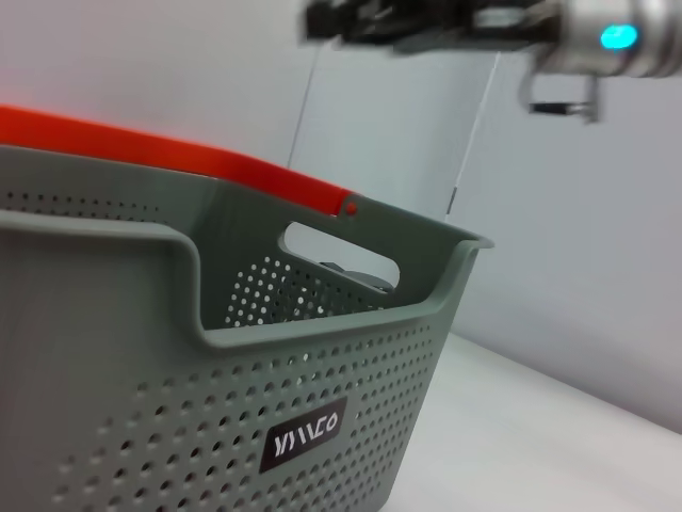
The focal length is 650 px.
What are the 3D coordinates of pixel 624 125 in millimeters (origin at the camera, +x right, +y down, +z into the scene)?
(365, -170, 824)

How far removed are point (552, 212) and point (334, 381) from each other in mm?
656

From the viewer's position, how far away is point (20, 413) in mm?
176

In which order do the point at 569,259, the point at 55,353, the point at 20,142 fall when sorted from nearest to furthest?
the point at 55,353 → the point at 20,142 → the point at 569,259

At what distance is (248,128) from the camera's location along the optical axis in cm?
56.2

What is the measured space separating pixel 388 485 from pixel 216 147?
0.29m

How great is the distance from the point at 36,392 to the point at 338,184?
0.54 metres

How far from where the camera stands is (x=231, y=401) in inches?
9.48

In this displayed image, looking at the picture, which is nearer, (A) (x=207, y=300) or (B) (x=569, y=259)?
(A) (x=207, y=300)

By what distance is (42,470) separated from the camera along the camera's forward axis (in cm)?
18.7

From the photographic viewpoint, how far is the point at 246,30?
52.5 centimetres

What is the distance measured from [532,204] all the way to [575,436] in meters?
0.33

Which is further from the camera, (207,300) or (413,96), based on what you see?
(413,96)

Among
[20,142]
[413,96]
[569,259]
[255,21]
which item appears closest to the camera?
[20,142]

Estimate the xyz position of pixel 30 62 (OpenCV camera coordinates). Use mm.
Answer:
(-186, -121, 401)

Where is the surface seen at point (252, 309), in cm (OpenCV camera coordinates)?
(-6.8, 4.1, 53.5)

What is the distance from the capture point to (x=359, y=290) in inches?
19.12

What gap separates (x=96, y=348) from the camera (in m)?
0.19

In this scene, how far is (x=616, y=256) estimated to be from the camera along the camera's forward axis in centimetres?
83.4

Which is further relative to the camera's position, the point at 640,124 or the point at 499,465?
the point at 640,124

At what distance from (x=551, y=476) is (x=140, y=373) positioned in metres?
0.47

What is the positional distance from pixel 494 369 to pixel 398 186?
10.36 inches

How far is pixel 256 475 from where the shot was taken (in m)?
0.27
